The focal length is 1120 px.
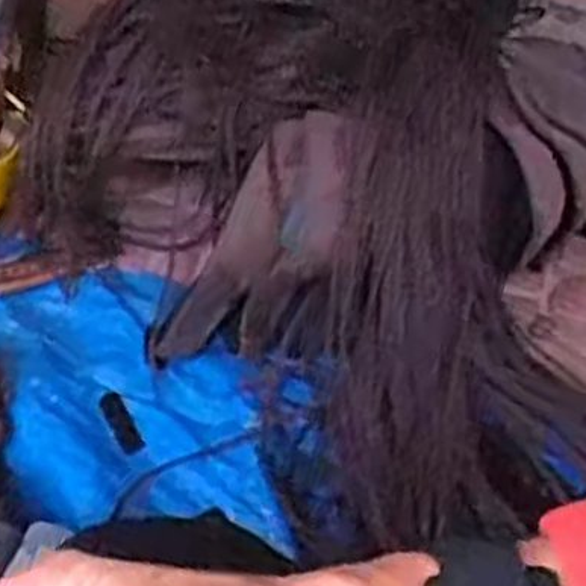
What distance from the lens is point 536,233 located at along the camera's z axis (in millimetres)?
828

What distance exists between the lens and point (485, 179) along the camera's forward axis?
0.826 m

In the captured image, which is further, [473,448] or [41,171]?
[41,171]

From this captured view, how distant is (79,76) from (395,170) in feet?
0.915

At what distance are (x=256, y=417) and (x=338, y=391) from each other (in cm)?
6.6

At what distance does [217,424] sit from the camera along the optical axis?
2.873 ft

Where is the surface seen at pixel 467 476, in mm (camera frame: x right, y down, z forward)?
(126, 133, 836)

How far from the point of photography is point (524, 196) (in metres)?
0.826

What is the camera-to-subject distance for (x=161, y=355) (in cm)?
90.9

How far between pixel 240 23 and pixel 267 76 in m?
0.049

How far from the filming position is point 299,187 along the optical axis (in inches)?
34.25

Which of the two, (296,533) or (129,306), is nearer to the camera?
(296,533)

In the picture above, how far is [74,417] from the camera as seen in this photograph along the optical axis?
87.5 cm

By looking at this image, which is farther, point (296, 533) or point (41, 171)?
point (41, 171)

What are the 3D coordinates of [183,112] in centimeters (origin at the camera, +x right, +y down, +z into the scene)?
(-9.1, -15.0, 92.7)

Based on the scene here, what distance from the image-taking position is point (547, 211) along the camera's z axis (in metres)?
0.825

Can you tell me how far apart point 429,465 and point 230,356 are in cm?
17.9

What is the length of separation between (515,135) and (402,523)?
0.292m

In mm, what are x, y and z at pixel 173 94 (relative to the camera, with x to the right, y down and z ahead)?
(-99, -165, 921)

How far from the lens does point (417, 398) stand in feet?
2.787

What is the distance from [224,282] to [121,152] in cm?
15.5
